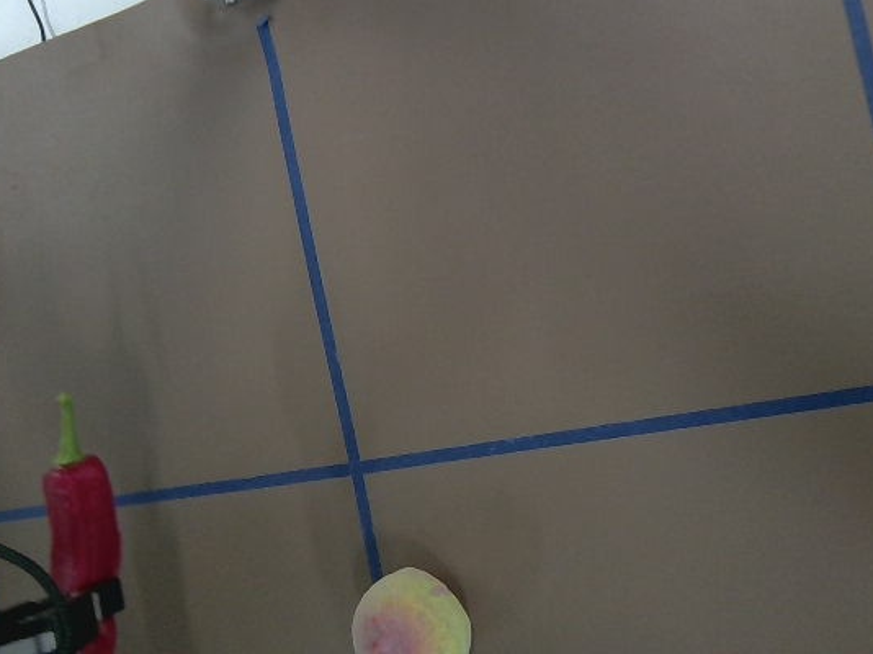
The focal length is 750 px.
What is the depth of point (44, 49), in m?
0.653
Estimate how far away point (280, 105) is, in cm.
58.0
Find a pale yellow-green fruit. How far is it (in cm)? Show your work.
Position in the image: (409, 613)
Opposite edges: (357, 610), (463, 610)
Span in the image = 463 - 357 = 106 px
Actual span ≈ 7.1 cm
Distance from the camera = focal length × actual span / span in the image = 750 × 7.1 / 106 = 50.2 cm
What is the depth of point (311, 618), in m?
0.573
